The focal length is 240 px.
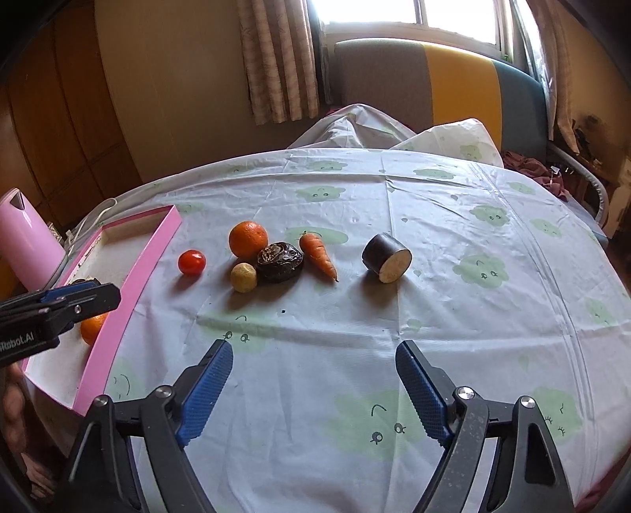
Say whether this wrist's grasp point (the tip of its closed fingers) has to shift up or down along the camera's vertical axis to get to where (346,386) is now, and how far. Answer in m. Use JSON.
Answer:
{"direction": "down", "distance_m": 0.034}

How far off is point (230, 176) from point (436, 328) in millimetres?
402

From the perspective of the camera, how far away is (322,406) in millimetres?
134

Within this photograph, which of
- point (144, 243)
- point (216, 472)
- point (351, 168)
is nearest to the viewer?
point (216, 472)

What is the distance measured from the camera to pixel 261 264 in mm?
203

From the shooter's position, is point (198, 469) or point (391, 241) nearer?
point (198, 469)

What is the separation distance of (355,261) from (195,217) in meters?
0.246

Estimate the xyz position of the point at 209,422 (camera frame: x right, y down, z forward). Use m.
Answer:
(-0.069, 0.097, 0.129)

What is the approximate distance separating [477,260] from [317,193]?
217 millimetres

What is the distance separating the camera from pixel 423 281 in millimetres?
194

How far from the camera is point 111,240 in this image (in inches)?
12.29

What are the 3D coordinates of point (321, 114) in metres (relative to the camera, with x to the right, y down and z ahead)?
(0.034, -0.722, 0.917)

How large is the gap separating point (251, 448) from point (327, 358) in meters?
0.080

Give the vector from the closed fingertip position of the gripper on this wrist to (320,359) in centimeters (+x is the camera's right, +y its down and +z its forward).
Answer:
(0.3, 2.0, 2.8)

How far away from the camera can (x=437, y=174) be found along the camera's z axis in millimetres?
329

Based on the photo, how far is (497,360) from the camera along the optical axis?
13.3 centimetres

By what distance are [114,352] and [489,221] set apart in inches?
17.36

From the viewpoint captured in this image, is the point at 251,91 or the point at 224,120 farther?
the point at 224,120

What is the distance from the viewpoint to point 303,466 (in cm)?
10.7

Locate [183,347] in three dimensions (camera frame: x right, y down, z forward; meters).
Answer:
(-0.108, 0.059, 0.173)

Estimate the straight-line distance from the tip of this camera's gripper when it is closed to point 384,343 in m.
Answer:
0.058

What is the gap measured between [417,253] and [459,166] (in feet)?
0.903

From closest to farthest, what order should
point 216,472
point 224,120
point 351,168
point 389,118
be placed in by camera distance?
1. point 216,472
2. point 351,168
3. point 389,118
4. point 224,120

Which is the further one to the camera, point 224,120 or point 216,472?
point 224,120

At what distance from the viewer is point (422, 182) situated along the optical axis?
0.313m

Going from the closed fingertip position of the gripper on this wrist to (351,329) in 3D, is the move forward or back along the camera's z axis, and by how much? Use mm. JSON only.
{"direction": "forward", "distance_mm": 42}

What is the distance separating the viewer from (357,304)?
18.7 cm
